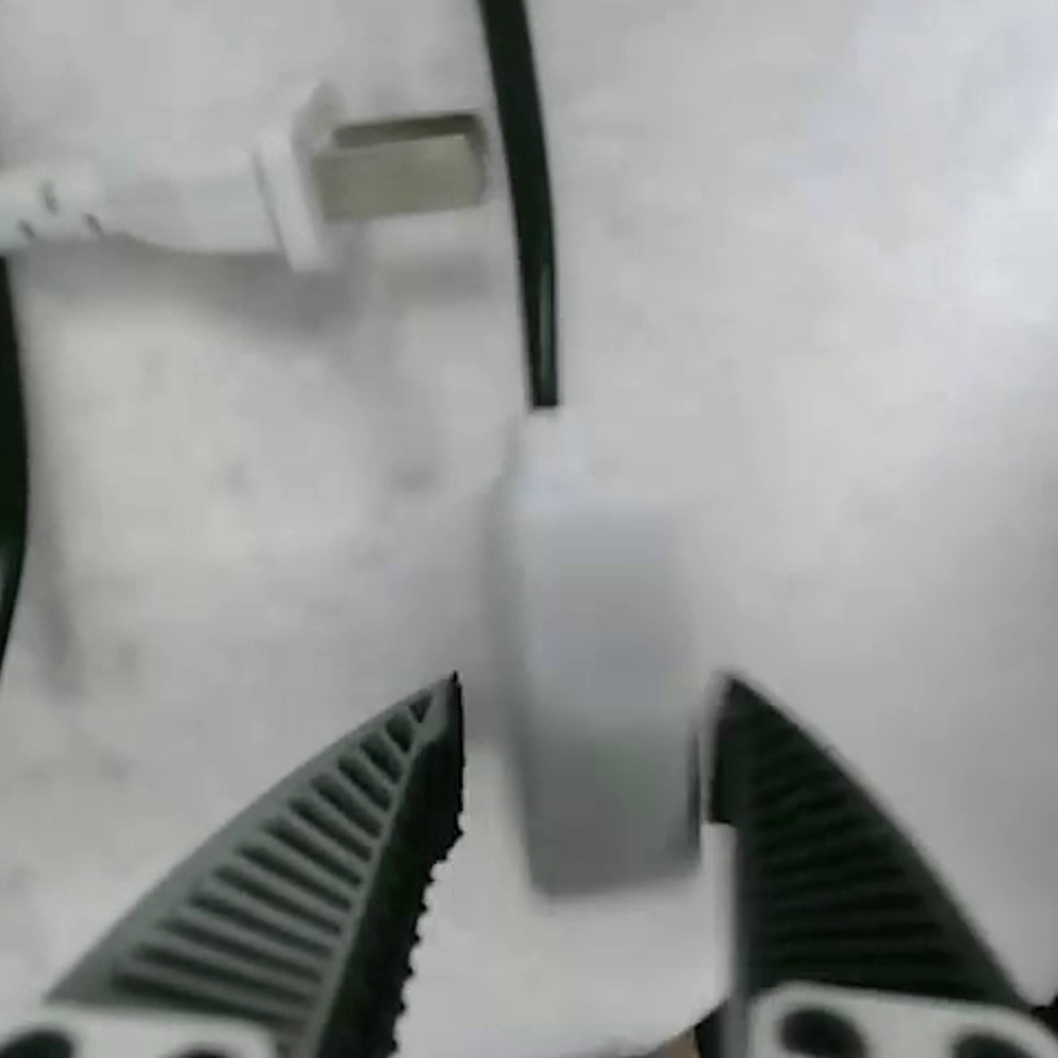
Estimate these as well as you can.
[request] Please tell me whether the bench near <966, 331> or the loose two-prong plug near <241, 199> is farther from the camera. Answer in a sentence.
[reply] Of the bench near <966, 331> and the loose two-prong plug near <241, 199>, the one sitting further away is the bench.
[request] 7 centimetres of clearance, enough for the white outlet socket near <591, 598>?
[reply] yes
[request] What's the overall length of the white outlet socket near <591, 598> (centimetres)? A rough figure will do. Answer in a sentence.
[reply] The object referred to as the white outlet socket near <591, 598> is roughly 6 centimetres long.
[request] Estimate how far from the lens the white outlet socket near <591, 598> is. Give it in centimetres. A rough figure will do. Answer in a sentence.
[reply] The white outlet socket near <591, 598> lies at roughly 12 centimetres from the camera.
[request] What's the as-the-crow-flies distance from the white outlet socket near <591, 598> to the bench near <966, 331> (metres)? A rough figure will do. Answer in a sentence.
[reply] In the real scene, the white outlet socket near <591, 598> and the bench near <966, 331> are separated by 0.05 metres, point to point.
